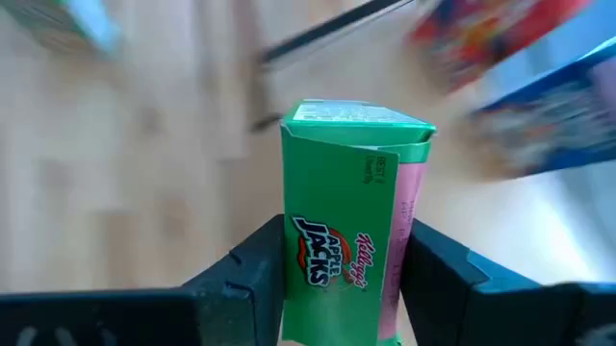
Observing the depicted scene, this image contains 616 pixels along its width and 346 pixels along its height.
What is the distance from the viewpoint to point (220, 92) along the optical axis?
40.5 cm

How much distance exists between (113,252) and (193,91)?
8.28 inches

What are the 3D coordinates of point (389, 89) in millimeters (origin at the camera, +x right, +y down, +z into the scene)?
(73, -79, 296)

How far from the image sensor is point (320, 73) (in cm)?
28.1

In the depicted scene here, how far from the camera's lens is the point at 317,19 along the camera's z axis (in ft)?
1.508

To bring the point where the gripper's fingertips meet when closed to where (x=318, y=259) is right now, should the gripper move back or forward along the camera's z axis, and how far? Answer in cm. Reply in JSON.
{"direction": "back", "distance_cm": 2.8}

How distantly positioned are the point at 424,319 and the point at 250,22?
44.6 centimetres

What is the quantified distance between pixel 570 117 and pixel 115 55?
461 mm

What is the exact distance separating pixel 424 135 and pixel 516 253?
30.2 cm

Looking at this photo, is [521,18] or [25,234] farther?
[25,234]

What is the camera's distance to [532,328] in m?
0.045

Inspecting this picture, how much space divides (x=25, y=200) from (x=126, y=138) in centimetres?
11.7

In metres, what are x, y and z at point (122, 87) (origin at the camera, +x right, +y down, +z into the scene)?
(-0.229, -0.103, 0.374)

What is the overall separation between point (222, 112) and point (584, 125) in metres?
0.358

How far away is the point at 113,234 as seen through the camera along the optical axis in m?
0.347

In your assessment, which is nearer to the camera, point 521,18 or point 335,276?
point 335,276

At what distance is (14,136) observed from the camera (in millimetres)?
337

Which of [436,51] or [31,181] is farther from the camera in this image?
[31,181]

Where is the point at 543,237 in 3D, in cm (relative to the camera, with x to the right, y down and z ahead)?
(23.3, 6.5, 31.3)

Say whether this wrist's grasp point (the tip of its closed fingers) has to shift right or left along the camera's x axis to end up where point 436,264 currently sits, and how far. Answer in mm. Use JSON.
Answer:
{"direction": "right", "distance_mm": 18}

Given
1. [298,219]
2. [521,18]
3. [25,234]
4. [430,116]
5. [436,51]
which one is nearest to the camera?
[298,219]

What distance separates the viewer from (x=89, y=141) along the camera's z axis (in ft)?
1.167

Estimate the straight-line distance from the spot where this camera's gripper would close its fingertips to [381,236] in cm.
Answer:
3.4

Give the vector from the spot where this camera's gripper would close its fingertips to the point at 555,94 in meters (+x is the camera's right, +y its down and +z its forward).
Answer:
(0.156, -0.073, 0.103)

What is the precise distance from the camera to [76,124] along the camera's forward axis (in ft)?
1.165

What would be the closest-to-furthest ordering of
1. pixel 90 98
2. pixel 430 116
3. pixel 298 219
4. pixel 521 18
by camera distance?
pixel 298 219
pixel 521 18
pixel 430 116
pixel 90 98

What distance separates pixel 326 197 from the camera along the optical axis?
0.075 m
